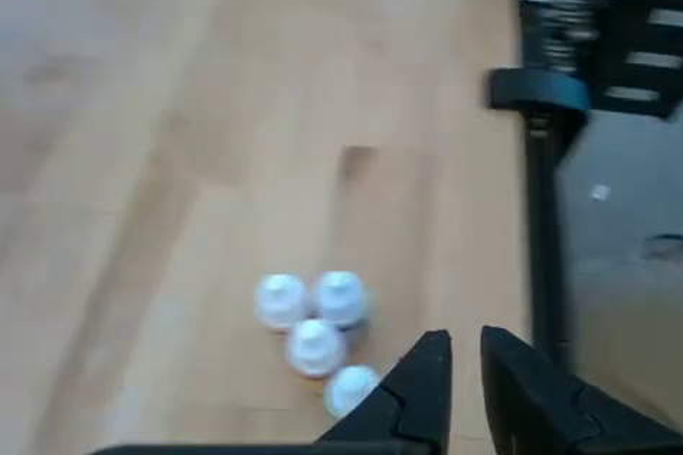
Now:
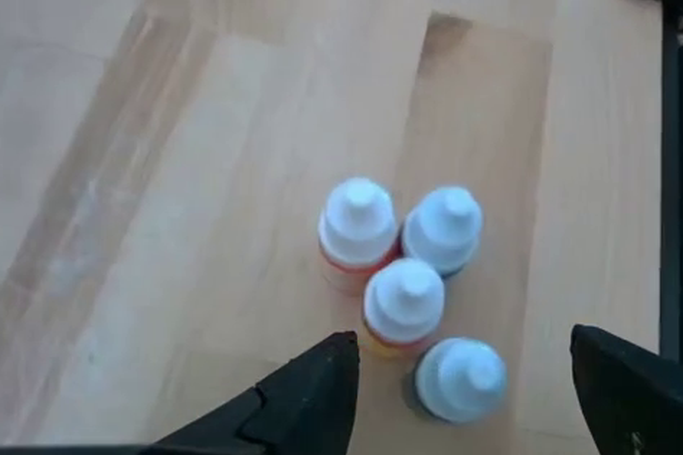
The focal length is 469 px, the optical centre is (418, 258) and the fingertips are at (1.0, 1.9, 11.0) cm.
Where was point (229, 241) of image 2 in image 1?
[210, 324]
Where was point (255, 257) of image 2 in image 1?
[228, 333]
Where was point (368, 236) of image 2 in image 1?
[284, 309]
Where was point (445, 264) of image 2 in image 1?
[339, 321]
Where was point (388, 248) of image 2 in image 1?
[303, 315]
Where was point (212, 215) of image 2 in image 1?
[198, 307]
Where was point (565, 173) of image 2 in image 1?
[451, 247]
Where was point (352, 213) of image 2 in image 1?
[272, 295]
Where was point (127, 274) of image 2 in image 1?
[142, 355]
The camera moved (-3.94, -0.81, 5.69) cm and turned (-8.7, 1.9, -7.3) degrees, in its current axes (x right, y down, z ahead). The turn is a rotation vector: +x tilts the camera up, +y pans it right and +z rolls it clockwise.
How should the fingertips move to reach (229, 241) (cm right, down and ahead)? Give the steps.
Match in image 1: (210, 324)
Lens distortion: small
Corrected for the turn = (210, 324) rotated by (8.7, -1.9, 7.3) degrees = (190, 225)
Disparity in x = 190 - 229 = -39 px
Pixels from centre = 190 - 418 = -228 px
Depth = (focal length * move right - pixels from centre * move ahead) / disparity = (469 * (-3.94) - (-228) * 5.69) / (-39) = (-1847.86 - (-1297.32)) / (-39) = -550.54 / (-39) = 14.1 cm
Right of the camera = (x - centre x) * depth / focal length = (229 - 418) * 14.1 / 469 = -5.7 cm
Down from the camera = (y - centre y) * depth / focal length = (241 - 258) * 14.1 / 469 = -0.5 cm
From the fingertips = (right, down, depth) - fingertips = (-5.7, -0.5, 14.1) - (1.0, 1.9, 11.0) = (-6.7, -2.4, 3.1) cm
If I closed now, would that point be between the fingertips? no
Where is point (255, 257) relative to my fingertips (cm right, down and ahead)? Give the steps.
Match in image 1: (228, 333)
Lens distortion: small
Corrected for the turn = (228, 333) rotated by (8.7, -1.9, 7.3) degrees = (208, 236)
Disparity in x = 208 - 255 = -47 px
Pixels from centre = 208 - 418 = -210 px
Depth = (focal length * move right - pixels from centre * move ahead) / disparity = (469 * (-3.94) - (-210) * 5.69) / (-47) = (-1847.86 - (-1194.9)) / (-47) = -652.96 / (-47) = 13.9 cm
Right of the camera = (x - centre x) * depth / focal length = (255 - 418) * 13.9 / 469 = -4.8 cm
Down from the camera = (y - centre y) * depth / focal length = (257 - 258) * 13.9 / 469 = 0.0 cm
From the fingertips = (right, down, depth) - fingertips = (-4.8, 0.0, 13.9) - (1.0, 1.9, 11.0) = (-5.8, -1.9, 2.9) cm
If I closed now, would that point be between the fingertips? no
